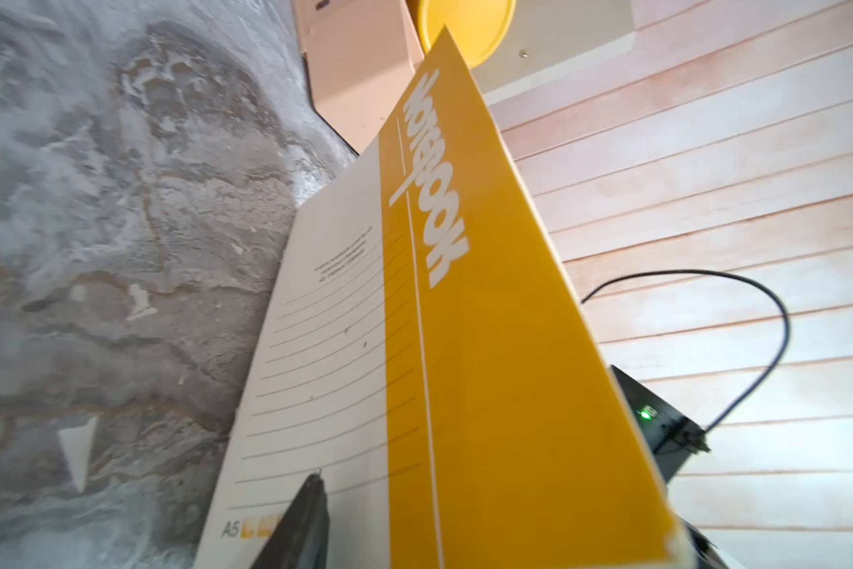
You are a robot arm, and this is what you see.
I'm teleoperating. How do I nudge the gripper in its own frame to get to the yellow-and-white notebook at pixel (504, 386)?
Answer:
right: 1.0 inches, then up: 1.6 inches, then back: 0.3 inches
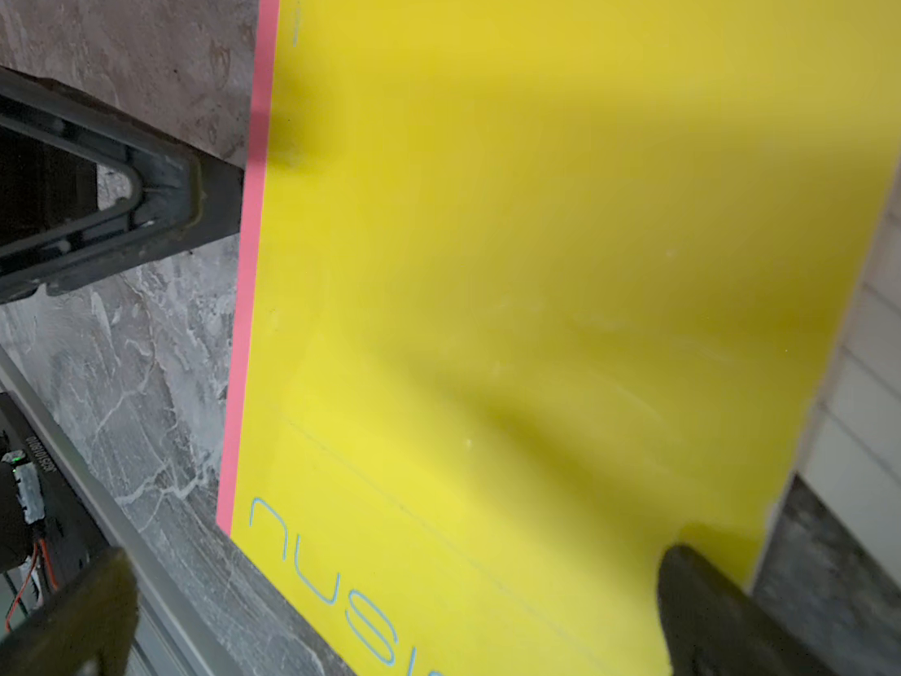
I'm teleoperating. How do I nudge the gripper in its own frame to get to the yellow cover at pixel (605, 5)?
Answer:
right: 1.4 inches, then up: 3.3 inches, then forward: 1.9 inches
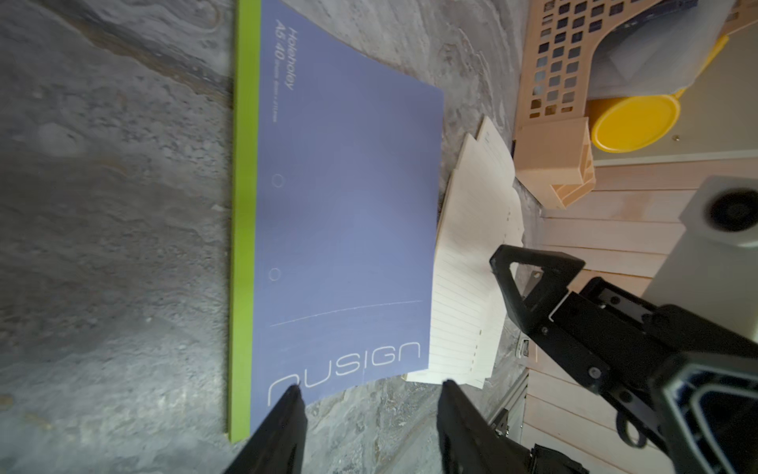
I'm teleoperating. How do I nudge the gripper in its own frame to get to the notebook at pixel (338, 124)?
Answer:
left: 0.8 inches, then up: 2.9 inches, then forward: 4.7 inches
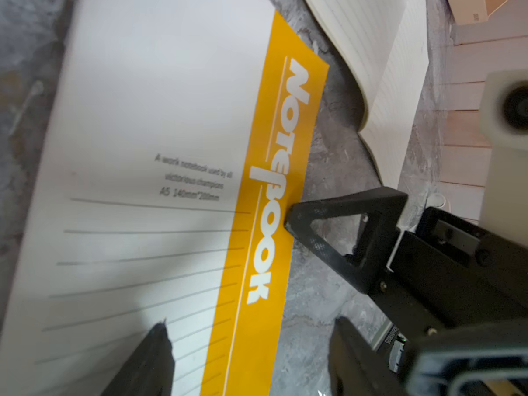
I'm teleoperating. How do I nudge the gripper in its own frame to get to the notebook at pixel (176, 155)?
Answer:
left: 1.1 inches, then up: 1.7 inches, then forward: 1.3 inches
